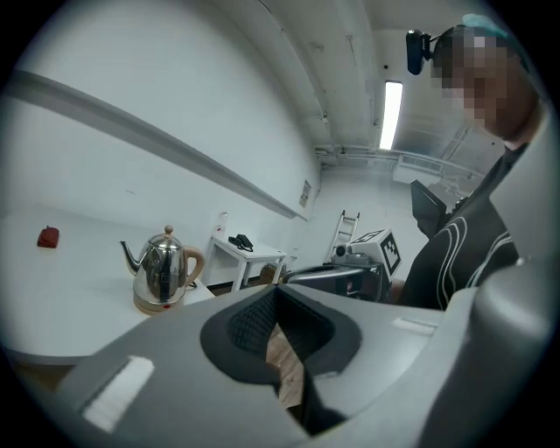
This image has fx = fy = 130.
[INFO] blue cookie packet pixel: Not found
[INFO] pixel of the kettle: 164,271
